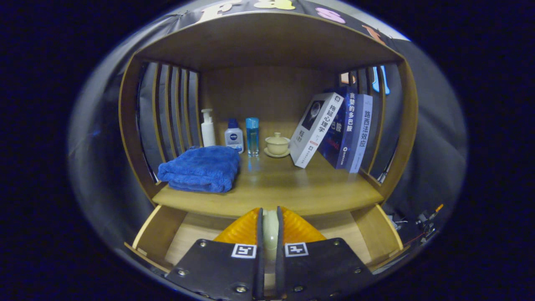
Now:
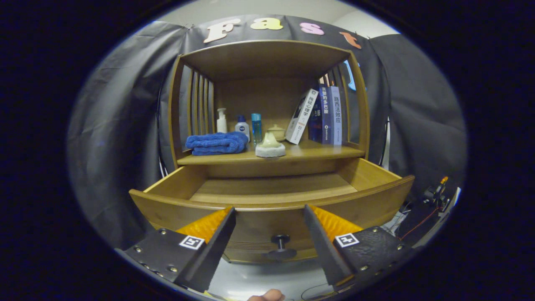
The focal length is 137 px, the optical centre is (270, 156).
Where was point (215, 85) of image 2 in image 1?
[200, 76]
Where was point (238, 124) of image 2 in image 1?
[229, 131]
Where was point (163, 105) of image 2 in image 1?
[143, 103]
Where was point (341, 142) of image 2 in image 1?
[358, 170]
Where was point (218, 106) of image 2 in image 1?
[204, 104]
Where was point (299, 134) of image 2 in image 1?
[308, 156]
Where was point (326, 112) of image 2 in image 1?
[349, 129]
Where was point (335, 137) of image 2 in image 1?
[353, 164]
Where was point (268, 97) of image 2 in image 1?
[271, 92]
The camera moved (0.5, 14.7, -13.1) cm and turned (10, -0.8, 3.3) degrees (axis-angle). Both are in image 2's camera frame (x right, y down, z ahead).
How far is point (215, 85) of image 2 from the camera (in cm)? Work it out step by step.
Match in image 1: (200, 76)
Lens distortion: too large to triangulate
Depth by eye ≈ 57.0 cm
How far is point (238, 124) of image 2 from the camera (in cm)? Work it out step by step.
Match in image 1: (229, 131)
Lens distortion: too large to triangulate
Depth by eye ≈ 56.3 cm
